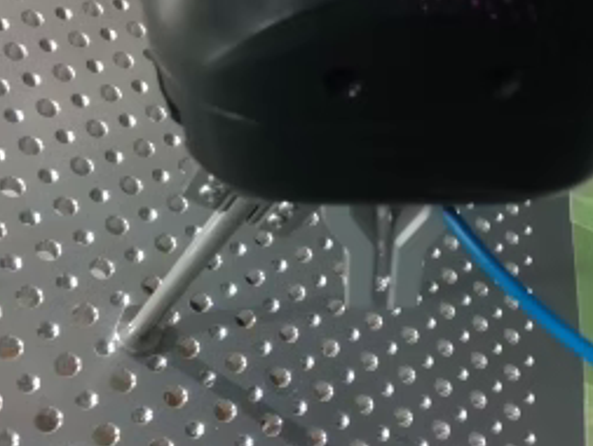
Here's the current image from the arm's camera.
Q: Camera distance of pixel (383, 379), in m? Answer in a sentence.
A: Pixel (383, 379) sits 0.312 metres from the camera.
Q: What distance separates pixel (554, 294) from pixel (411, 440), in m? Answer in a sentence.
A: Measured in 3D, the distance from pixel (554, 294) to pixel (411, 440) is 0.134 metres.
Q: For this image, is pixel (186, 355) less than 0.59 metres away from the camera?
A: Yes
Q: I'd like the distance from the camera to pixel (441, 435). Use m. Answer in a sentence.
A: As far as I can tell, pixel (441, 435) is 0.313 metres from the camera.
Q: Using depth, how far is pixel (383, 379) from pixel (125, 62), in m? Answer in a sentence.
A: The straight-line distance between pixel (383, 379) and pixel (125, 62) is 0.183 metres.
